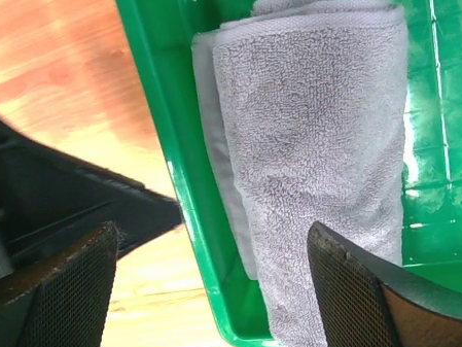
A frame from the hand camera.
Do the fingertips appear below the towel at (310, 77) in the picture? yes
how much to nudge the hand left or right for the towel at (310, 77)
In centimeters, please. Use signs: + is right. +4.3
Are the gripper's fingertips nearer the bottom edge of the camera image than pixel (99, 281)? no
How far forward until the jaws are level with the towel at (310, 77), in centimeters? 6.9
